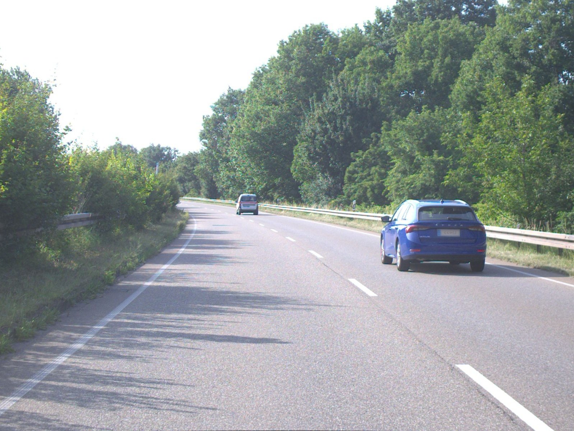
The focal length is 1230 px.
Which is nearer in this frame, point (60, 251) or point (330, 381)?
point (330, 381)

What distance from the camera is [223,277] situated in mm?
22530

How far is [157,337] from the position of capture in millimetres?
13217

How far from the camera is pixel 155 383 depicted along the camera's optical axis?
395 inches

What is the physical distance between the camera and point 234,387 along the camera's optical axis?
32.2 ft

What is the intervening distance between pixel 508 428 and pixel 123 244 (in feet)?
68.3

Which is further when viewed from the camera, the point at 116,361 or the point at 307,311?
the point at 307,311

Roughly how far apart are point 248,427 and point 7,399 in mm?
2166

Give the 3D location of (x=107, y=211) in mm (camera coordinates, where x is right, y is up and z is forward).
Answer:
(-4398, 113, 30094)

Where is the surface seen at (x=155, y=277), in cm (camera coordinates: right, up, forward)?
(-242, -113, 2260)

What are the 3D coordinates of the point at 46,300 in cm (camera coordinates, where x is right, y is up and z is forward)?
(-296, -103, 1512)

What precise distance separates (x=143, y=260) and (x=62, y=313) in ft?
36.4

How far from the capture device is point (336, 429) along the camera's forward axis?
7980 millimetres

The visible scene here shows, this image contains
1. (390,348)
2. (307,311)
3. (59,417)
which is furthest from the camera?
(307,311)

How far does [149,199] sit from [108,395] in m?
28.5

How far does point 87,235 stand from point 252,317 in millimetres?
12197

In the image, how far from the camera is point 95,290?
709 inches

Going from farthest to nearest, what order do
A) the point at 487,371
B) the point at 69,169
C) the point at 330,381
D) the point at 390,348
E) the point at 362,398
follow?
the point at 69,169, the point at 390,348, the point at 487,371, the point at 330,381, the point at 362,398

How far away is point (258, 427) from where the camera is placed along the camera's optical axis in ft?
26.8

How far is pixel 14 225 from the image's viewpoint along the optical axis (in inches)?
729

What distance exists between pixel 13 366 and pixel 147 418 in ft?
9.62

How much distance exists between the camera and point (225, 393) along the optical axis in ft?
31.2

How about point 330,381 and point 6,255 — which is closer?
point 330,381
